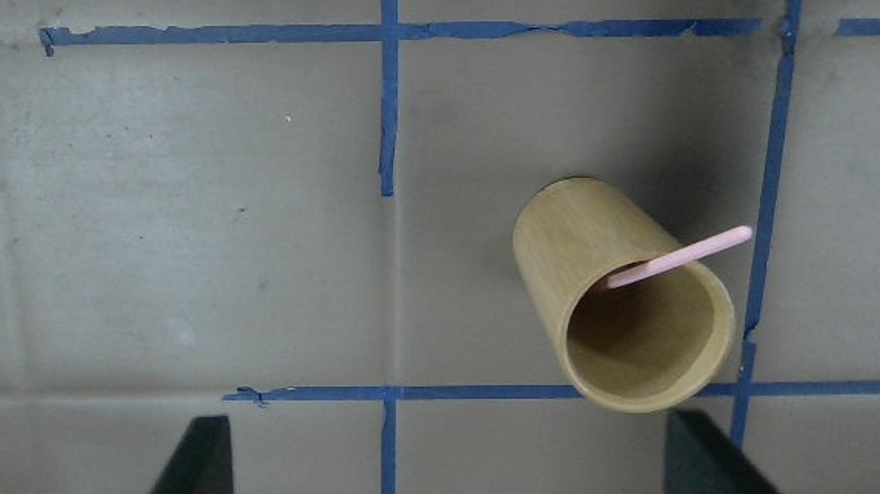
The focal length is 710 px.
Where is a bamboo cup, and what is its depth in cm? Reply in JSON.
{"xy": [639, 347], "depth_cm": 38.3}
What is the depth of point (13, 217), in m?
0.449
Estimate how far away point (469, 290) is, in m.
0.461
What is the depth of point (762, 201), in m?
0.447
